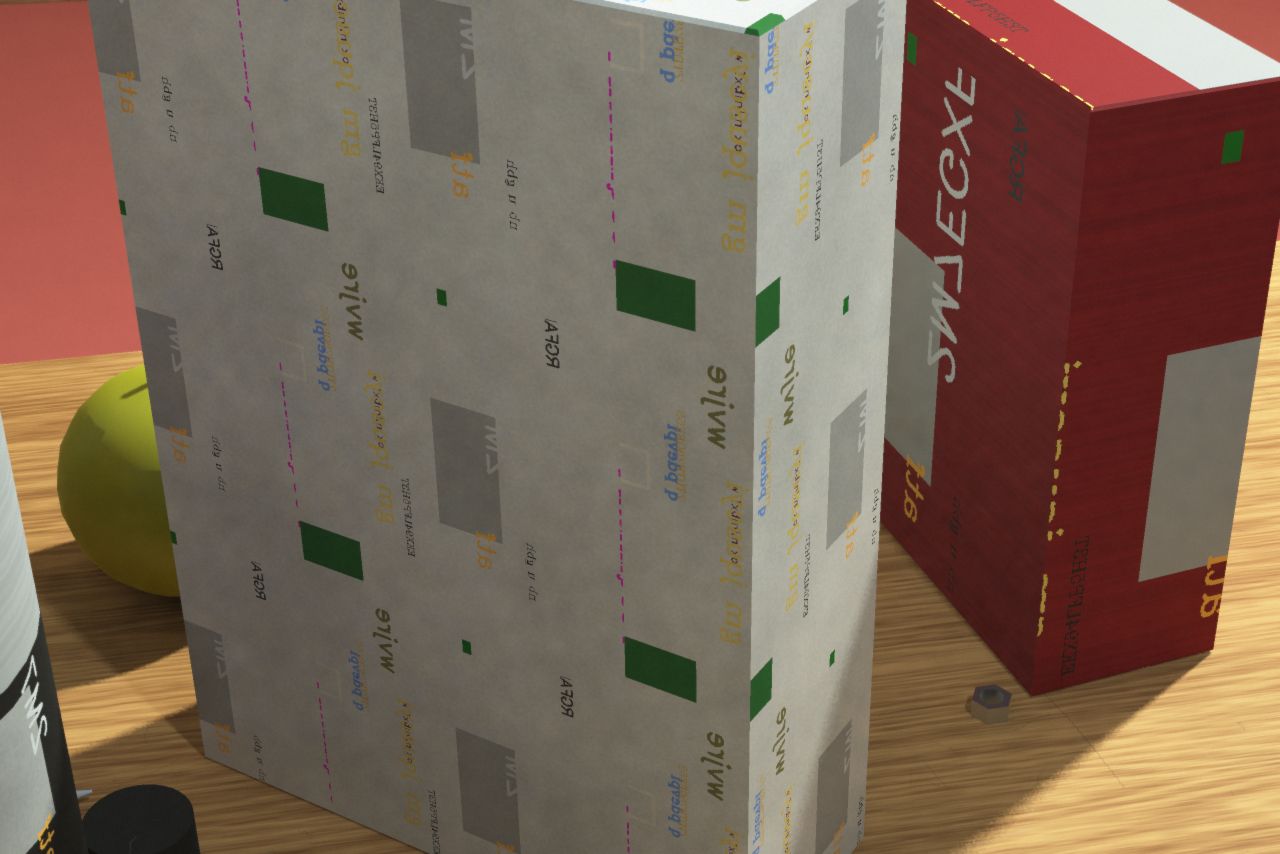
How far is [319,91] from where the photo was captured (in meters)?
0.41

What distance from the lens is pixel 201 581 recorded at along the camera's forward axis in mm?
507

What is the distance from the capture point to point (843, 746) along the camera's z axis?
481mm

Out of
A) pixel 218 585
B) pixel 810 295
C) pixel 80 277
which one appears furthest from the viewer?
pixel 80 277

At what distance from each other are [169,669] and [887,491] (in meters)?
0.21

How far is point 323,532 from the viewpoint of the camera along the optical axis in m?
0.47

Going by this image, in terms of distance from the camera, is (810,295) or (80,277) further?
(80,277)

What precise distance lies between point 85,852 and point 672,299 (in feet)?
0.47

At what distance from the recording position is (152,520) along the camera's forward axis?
56.6 cm

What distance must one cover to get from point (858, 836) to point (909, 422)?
0.449 ft

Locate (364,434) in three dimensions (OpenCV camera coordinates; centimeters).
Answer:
(-5.9, 0.2, 45.2)

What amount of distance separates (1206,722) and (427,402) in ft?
0.78

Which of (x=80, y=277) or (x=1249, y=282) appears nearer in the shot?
(x=1249, y=282)

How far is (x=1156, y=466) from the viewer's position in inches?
20.94

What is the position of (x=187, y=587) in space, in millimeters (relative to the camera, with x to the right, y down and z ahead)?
(-110, 39, 511)

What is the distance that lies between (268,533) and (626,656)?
0.10 meters

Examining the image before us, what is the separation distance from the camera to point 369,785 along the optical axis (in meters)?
0.51

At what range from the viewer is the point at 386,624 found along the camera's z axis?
47.7 centimetres

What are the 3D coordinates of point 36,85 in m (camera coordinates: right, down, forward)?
(-0.835, -0.473, 2.900)

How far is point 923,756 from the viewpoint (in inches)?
21.15

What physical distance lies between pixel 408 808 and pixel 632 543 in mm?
118

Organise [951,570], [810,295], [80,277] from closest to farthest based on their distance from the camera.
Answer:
1. [810,295]
2. [951,570]
3. [80,277]

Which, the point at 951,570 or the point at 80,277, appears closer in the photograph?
the point at 951,570
